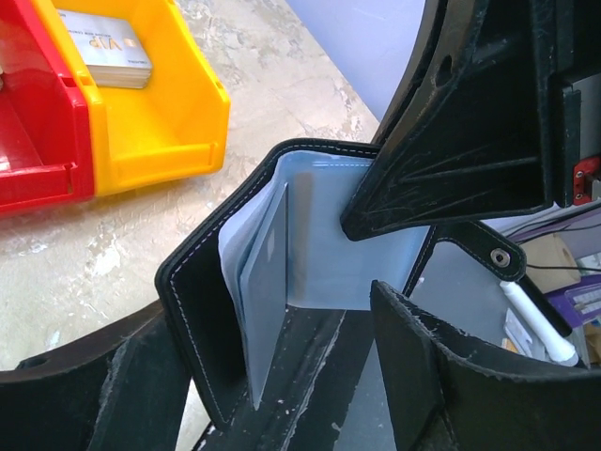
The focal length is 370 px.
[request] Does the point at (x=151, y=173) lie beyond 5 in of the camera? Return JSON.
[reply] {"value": true}
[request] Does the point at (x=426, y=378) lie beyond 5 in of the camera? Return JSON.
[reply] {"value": false}
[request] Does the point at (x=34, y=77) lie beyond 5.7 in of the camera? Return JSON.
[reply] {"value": true}
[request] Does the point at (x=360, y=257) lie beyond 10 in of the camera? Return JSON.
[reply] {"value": false}
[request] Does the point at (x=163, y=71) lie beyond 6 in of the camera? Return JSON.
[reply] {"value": true}
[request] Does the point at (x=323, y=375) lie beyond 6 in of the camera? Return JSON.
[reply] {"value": true}
